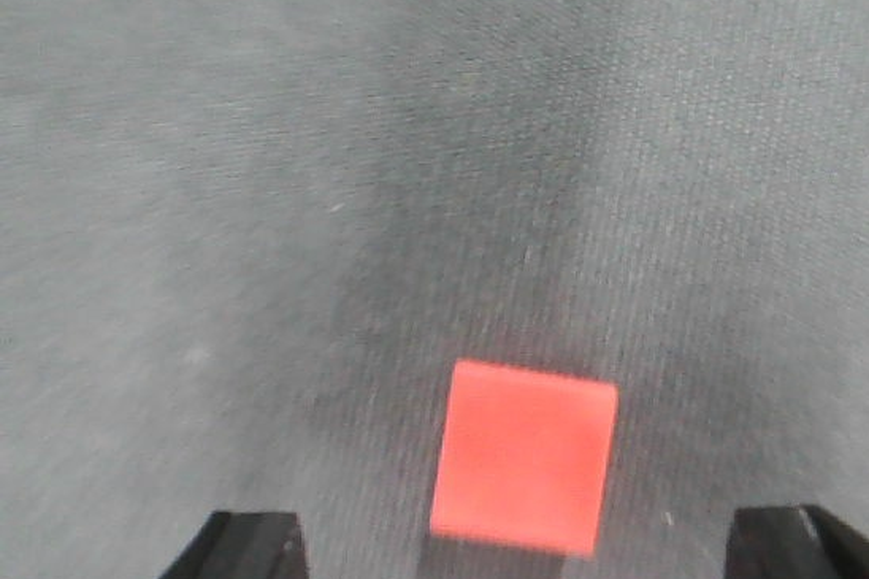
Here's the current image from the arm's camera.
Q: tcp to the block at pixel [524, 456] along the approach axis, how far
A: Approximately 4.1 cm.
